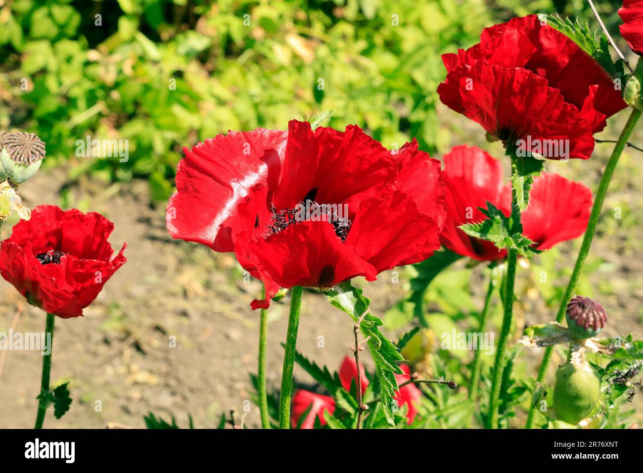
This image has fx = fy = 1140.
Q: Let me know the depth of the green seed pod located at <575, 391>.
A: Maybe 22.3 in.
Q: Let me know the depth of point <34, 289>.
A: Maybe 22.4 in.
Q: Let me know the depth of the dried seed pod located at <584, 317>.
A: Maybe 21.7 in.
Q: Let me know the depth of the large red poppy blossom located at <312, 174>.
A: Maybe 21.5 in.
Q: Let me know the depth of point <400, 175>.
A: Maybe 21.2 in.
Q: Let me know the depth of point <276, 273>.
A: Maybe 20.1 in.
